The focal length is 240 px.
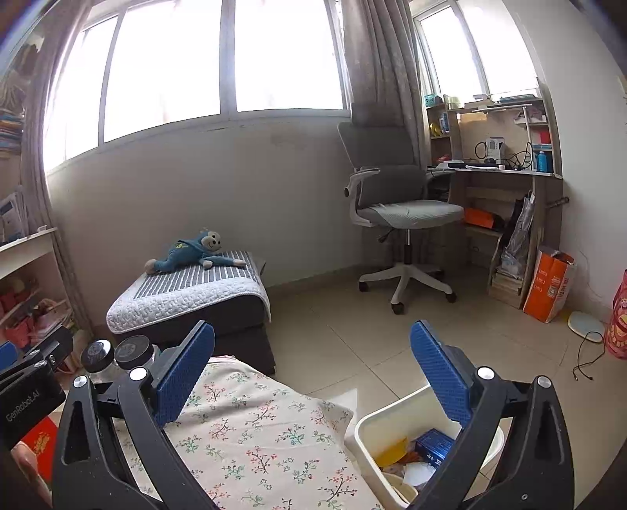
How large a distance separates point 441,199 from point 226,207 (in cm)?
128.9

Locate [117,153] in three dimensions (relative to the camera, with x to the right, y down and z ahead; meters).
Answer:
(-1.048, -0.548, 0.879)

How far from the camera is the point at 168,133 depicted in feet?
3.209

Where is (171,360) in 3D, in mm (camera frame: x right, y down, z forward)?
(-56, 41, 76)

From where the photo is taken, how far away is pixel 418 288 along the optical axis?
1320mm

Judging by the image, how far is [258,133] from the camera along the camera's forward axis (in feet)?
3.819

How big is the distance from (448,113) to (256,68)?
133.3 centimetres

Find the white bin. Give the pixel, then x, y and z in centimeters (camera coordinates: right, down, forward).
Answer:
(376, 421), at (11.4, 30.2, 35.7)

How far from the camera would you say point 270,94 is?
1149 millimetres

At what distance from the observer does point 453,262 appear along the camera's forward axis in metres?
1.440

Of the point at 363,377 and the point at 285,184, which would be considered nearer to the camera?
the point at 363,377

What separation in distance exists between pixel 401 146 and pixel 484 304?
103.8 centimetres

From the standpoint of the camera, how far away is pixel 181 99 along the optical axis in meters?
0.970

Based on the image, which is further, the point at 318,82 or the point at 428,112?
the point at 428,112

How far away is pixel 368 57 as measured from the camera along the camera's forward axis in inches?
44.08

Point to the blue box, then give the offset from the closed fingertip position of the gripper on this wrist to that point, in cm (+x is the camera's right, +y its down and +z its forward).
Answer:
[435, 446], offset (25.6, 36.4, 21.2)

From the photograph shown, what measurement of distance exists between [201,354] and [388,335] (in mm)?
997

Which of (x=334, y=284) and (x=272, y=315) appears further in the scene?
(x=334, y=284)

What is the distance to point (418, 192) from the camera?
1335 mm
